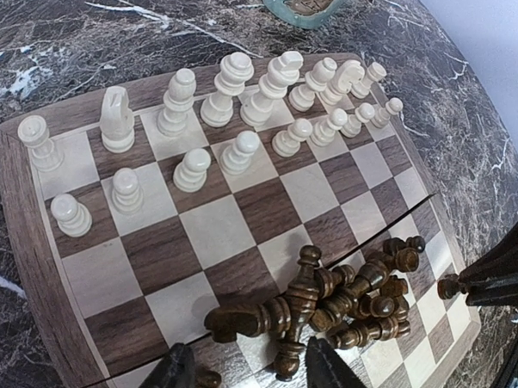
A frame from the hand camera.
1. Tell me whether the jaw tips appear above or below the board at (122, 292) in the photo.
The jaw tips appear below the board at (122, 292) in the photo.
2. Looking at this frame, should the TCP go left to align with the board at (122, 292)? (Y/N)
Y
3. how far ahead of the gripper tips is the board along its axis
Around 31 millimetres to go.
